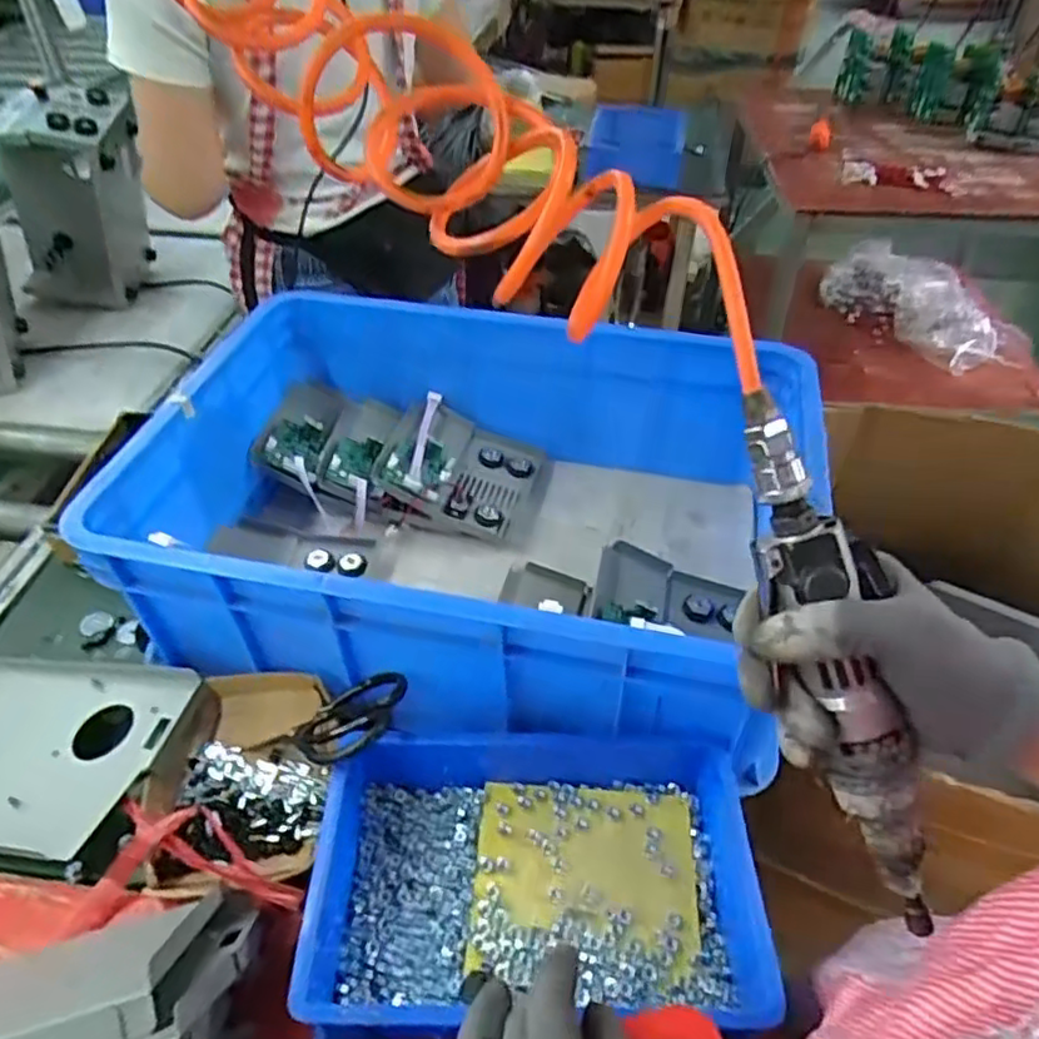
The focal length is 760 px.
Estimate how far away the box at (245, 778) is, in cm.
62.9
